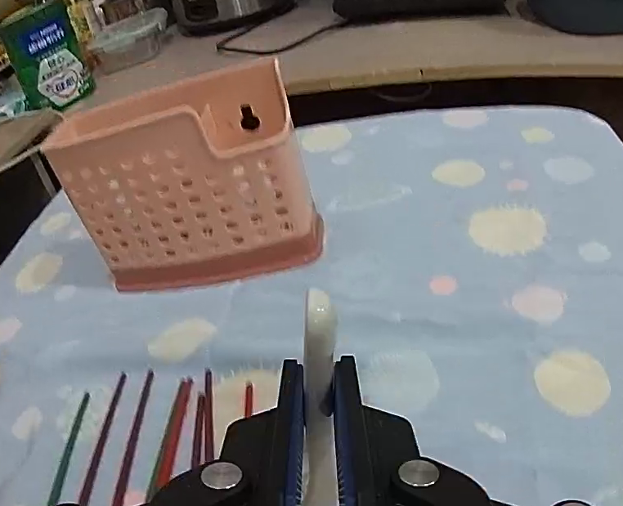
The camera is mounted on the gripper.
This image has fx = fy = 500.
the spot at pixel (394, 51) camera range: 63.9 centimeters
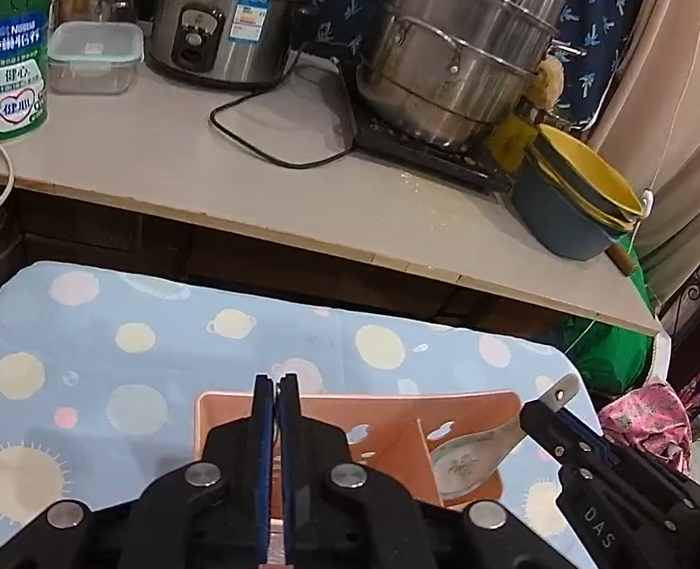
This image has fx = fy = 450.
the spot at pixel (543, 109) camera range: 76.3 centimeters
